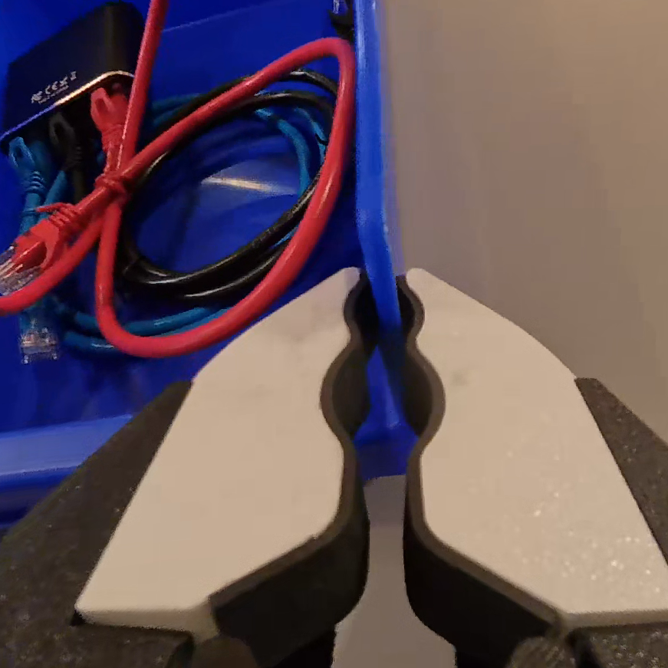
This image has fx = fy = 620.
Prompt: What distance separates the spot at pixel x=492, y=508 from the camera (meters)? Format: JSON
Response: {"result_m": 0.074}

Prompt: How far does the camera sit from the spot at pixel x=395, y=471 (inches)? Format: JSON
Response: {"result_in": 6.2}

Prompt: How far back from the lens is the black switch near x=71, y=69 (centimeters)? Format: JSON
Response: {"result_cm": 28.6}

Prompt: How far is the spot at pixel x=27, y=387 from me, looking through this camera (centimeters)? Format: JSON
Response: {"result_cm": 24.3}

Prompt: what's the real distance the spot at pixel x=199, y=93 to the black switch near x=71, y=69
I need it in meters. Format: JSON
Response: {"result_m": 0.055}

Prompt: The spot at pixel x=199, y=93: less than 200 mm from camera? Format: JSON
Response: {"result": false}

